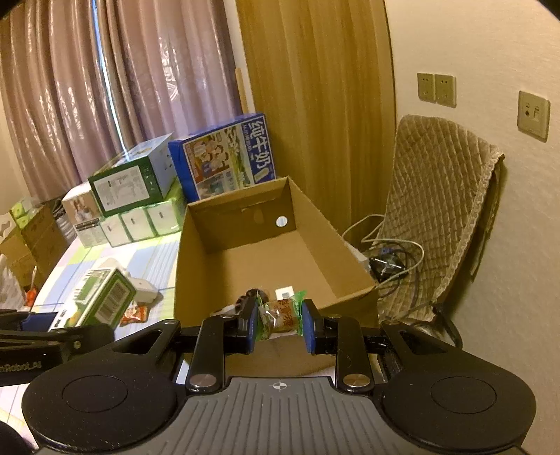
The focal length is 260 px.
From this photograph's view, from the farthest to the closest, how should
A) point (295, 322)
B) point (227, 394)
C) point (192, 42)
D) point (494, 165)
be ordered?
point (192, 42)
point (494, 165)
point (295, 322)
point (227, 394)

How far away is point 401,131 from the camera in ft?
2.38

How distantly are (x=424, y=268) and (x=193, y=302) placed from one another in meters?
0.69

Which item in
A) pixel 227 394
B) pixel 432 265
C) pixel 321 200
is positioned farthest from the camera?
pixel 321 200

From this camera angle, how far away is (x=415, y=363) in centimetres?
6.0

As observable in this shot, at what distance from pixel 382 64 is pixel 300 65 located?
0.29m

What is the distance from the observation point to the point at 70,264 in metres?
0.64

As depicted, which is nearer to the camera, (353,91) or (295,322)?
(295,322)

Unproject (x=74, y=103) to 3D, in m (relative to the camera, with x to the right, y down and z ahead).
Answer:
(-1.335, -0.914, 1.146)

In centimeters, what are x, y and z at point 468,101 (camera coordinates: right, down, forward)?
(48.1, -35.8, 46.3)

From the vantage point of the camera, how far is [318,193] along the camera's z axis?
0.94 metres

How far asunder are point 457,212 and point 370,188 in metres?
0.45

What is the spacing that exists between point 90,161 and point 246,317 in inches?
74.73

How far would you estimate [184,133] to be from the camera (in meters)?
1.43

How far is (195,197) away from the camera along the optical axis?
2.201 feet

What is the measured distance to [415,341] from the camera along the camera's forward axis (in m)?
0.07

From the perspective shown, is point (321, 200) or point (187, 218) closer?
point (187, 218)

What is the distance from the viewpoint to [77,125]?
1.23 m

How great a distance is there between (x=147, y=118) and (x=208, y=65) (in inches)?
19.44

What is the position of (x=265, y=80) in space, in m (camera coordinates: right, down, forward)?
(-0.041, -0.495, 0.695)

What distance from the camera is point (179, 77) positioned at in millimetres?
1250

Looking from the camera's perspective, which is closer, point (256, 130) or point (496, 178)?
point (496, 178)
